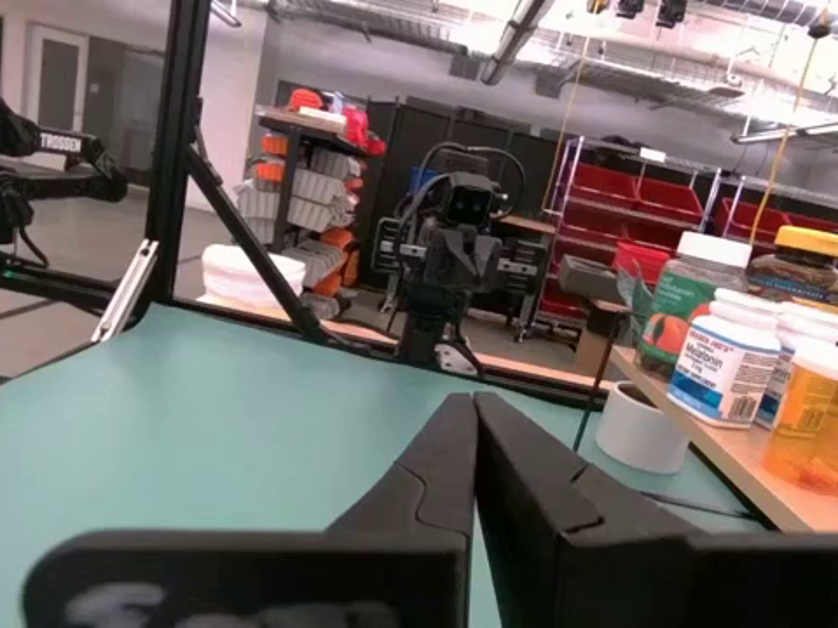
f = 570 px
Tell me how far into the scene the bottle at 732,348 sits, measured from the camera. Give it in cm. Just the number. 34.5
In the real world, how long is the bottle at 732,348, in cm? Just the number. 8.3
